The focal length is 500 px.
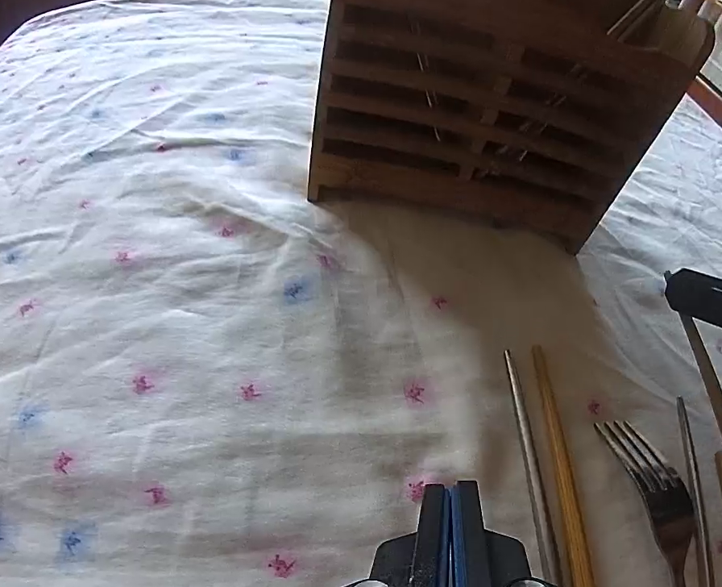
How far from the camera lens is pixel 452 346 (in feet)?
0.616

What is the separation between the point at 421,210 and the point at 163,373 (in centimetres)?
13.9

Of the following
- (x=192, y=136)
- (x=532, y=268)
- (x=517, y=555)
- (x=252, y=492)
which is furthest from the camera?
(x=192, y=136)

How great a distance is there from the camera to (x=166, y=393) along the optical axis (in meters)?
0.158

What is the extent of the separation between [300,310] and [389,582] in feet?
0.401

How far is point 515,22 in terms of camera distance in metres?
0.159

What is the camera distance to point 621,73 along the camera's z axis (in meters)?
0.166

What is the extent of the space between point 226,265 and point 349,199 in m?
0.068

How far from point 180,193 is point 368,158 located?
0.290ft

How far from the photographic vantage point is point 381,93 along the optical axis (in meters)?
0.192

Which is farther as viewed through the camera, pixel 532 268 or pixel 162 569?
pixel 532 268

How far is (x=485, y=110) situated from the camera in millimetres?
191

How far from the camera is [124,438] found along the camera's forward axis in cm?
14.5

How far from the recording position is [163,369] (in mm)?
164

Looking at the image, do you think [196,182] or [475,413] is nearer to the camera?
[475,413]

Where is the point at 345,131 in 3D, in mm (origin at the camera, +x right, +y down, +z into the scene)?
(-8, -69, 205)

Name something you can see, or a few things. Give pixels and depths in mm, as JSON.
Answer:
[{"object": "slatted wooden utensil holder", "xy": [492, 93], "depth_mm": 183}, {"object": "fork", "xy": [661, 512], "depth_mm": 138}, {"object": "metal chopstick", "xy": [529, 453], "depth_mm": 160}]

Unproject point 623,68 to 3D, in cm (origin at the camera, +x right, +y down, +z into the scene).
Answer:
(9.8, -9.4, 16.4)
